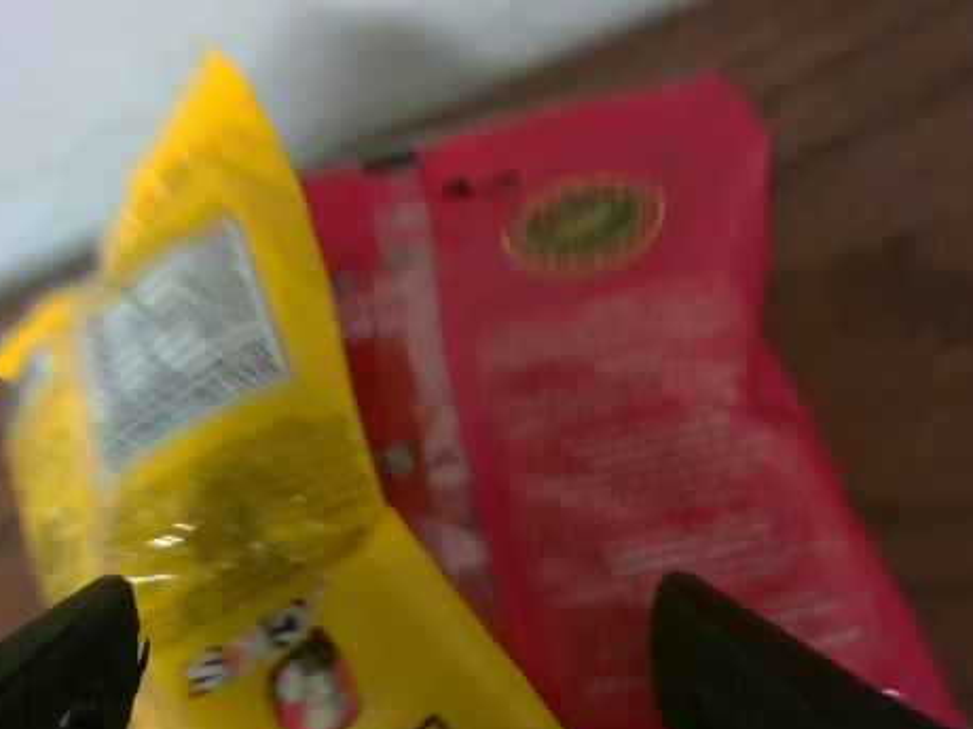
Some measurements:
Would pushing the red snack packet at [586, 260] away from the yellow packet at [328, 658] send it rightward in this image? Answer: Yes
Which is nearer the left edge of the frame, the yellow packet at [328, 658] or the red snack packet at [586, 260]? Answer: The yellow packet
